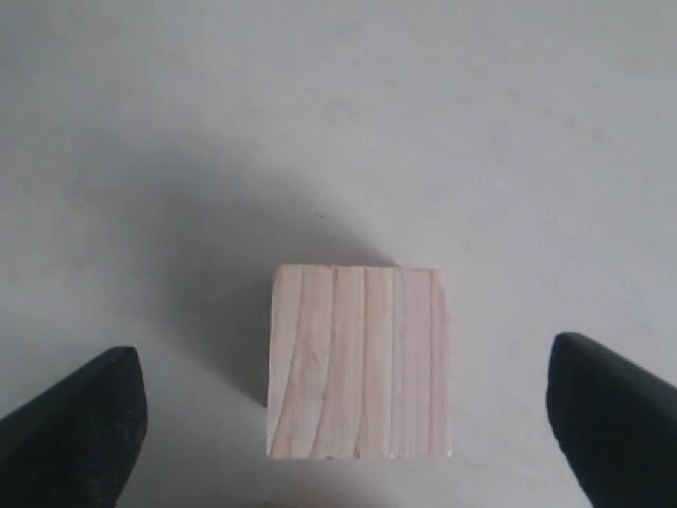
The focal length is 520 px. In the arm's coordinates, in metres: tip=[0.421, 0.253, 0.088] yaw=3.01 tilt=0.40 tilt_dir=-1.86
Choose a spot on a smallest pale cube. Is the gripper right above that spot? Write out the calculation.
Smallest pale cube: pixel (358, 386)
Spot straight below the gripper: (328, 342)
Error right in the image ≈ 0.010 m
Error up in the image ≈ -0.014 m
Image right, in the arm's axes = (cos(yaw), sin(yaw)) = (cos(3.01), sin(3.01)) = (-0.991, 0.131)
Image up, in the arm's axes = (-sin(yaw), cos(yaw)) = (-0.131, -0.991)
Move = error right × image right + error up × image up = 0.010 × (-0.991, 0.131) + (-0.014) × (-0.131, -0.991) = (-0.008, 0.015) m
Goal = tip + move = (0.421, 0.253) + (-0.008, 0.015) = (0.413, 0.268) m
Distance to move = √((-0.008)² + 0.015²) = 0.017 m
Lined up (within 0.02 m)? 0.017 < 0.02, so yes
